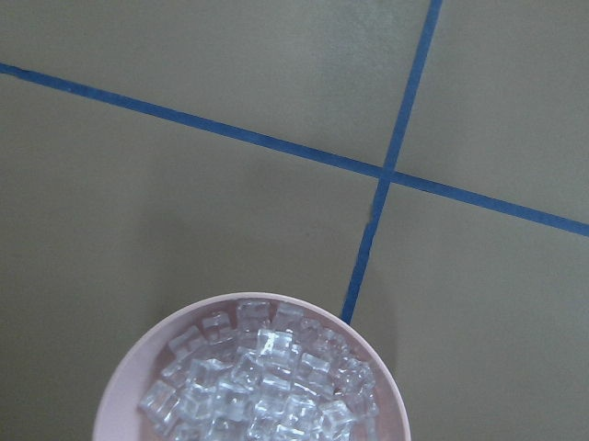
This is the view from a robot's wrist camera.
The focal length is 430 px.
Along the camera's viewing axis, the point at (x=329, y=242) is 37.1 cm out.
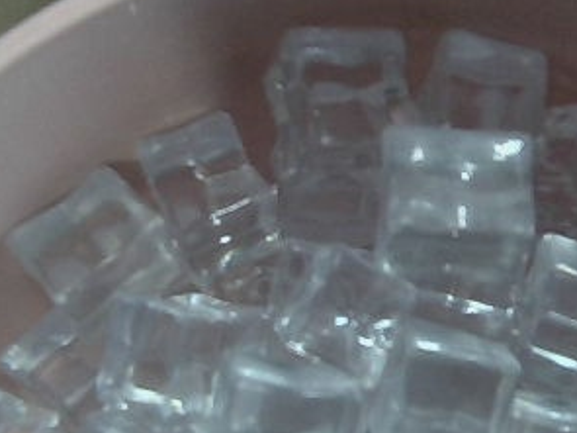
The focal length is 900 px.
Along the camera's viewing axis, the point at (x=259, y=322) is 16.9 cm out.
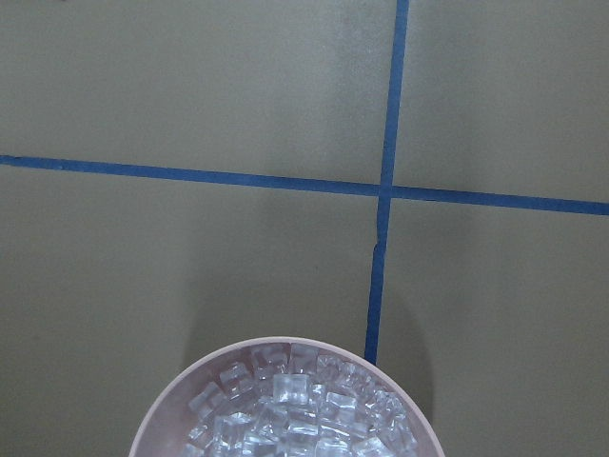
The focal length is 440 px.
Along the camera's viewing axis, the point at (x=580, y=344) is 34.4 cm out.
